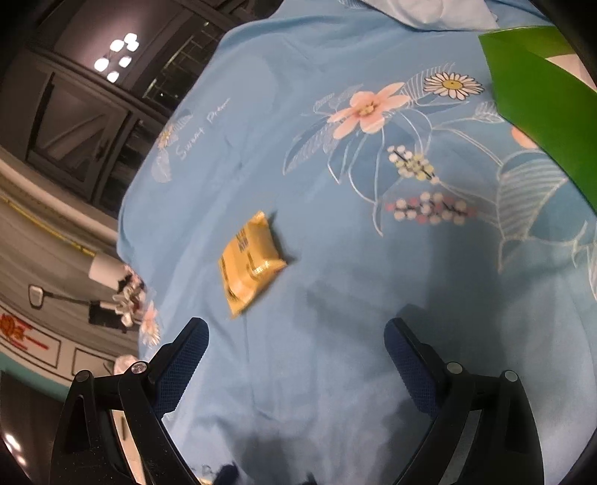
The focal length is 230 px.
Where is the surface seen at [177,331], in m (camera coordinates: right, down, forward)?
(-0.191, 0.123, 0.320)

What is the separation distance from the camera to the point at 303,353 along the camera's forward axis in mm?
156

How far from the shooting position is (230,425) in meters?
0.170

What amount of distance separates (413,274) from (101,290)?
1.672 m

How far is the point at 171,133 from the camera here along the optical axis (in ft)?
1.383

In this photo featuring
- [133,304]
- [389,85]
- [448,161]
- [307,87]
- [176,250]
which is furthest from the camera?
[133,304]

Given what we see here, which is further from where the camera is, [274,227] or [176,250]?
[176,250]

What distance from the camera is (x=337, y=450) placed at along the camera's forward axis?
10.3cm

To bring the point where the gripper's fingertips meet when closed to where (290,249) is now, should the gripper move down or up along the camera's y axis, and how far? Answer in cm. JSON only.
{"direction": "up", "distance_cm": 4.2}

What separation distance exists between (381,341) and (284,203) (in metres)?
0.181

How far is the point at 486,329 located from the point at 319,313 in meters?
0.113

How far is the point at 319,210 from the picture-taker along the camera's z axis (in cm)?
20.8

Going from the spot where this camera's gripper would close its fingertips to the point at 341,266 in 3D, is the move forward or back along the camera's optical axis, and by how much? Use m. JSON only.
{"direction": "forward", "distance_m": 0.037}

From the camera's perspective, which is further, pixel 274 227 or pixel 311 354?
pixel 274 227

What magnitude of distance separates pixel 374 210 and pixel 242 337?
0.165 metres

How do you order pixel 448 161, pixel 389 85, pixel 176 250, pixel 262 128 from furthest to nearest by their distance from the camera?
pixel 176 250
pixel 262 128
pixel 389 85
pixel 448 161

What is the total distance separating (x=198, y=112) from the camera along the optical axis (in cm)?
39.2

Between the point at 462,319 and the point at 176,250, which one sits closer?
the point at 462,319

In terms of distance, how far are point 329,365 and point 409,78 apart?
307 millimetres

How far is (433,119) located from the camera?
0.487 feet

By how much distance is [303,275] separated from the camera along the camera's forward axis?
190 mm

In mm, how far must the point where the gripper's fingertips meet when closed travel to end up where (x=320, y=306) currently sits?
39

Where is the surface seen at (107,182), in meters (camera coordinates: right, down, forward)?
(-1.054, -0.403, 0.911)

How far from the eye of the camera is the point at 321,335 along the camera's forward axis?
0.153m

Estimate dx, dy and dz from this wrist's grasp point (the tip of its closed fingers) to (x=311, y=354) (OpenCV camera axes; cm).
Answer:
(1.0, 3.4, 2.2)

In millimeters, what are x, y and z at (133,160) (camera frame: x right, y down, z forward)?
(-859, -494, 909)

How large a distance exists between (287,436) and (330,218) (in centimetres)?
18.0
